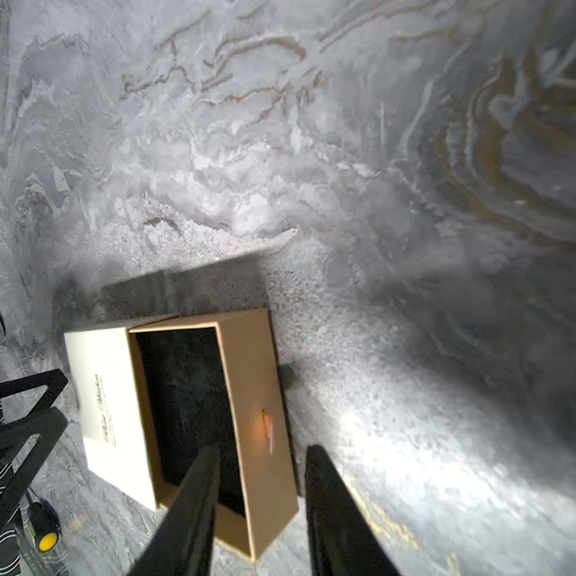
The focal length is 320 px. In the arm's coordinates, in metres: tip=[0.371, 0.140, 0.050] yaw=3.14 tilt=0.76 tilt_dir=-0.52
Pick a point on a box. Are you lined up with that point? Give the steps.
Box: at (152, 368)
Going straight down, the gripper lands at: (337, 406)
Offset right in the picture ≈ -0.097 m
Offset up in the picture ≈ -0.002 m
Picture right, in the arm's axes = (cos(yaw), sin(yaw)) = (cos(3.14), sin(3.14)) = (-1.000, 0.002)
Picture up, in the arm's axes = (-sin(yaw), cos(yaw)) = (-0.002, -1.000)
Move = offset right × picture right + offset up × picture up = -0.097 × (-1.000, 0.002) + (-0.002) × (-0.002, -1.000) = (0.097, 0.002) m
Goal = tip + move = (0.371, 0.140) + (0.097, 0.002) = (0.468, 0.142) m
Distance to move = √(0.097² + 0.002²) = 0.097 m
Lined up (within 0.02 m)? 0.097 ≥ 0.02, so no
